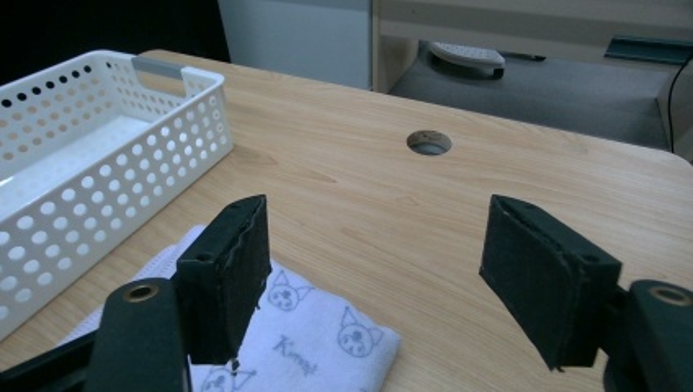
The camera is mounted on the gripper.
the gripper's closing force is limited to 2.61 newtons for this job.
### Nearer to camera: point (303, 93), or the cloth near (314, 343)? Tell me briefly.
Pretty sure it's the cloth near (314, 343).

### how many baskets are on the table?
there is one basket on the table.

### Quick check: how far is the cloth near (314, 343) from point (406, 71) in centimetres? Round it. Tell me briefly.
180 centimetres or so.

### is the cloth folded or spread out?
folded

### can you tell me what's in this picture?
a robot gripper's two dark fingers are over a light wooden table with a white plastic basket and a pale cloth printed with cartoon faces.

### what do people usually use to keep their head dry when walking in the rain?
an umbrella or a hood

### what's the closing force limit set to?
the closing force limit is 2.61 newtons.

